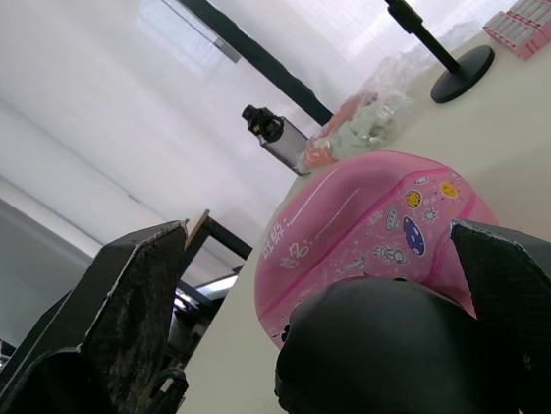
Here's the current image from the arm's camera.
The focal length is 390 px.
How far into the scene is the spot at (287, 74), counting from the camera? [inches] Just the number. 39
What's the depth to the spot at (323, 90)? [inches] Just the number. 38
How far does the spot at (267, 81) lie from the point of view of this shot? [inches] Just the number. 41
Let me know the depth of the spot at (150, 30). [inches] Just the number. 44
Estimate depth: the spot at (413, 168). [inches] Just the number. 9
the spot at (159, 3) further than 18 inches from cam yes
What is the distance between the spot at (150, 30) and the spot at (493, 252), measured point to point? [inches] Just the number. 48
